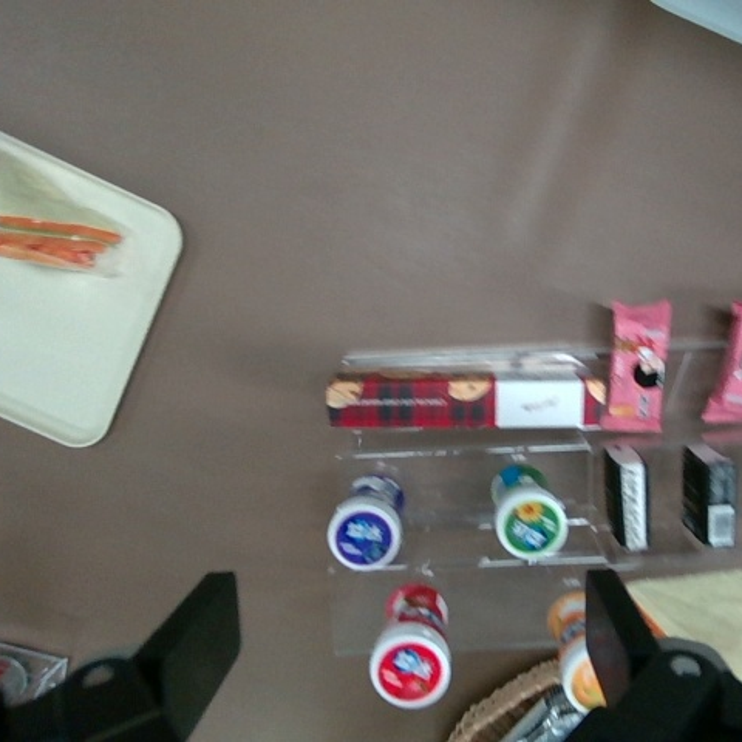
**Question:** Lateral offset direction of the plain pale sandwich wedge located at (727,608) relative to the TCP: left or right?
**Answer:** Right, no doubt.

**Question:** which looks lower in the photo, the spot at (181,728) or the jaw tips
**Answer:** The spot at (181,728) is lower in the photo.

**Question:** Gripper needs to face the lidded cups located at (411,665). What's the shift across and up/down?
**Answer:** Jog 2.1 centimetres to the left and 17.9 centimetres down.

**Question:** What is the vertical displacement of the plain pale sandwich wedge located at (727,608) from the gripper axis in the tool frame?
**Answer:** Roughly 16.0 centimetres down.

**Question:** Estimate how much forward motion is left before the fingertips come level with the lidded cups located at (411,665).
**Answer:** Approx. 23.1 centimetres.

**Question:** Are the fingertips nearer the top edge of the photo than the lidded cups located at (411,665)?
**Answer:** Yes.

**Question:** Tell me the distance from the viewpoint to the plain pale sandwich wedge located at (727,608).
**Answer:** Estimated at 44.3 centimetres.

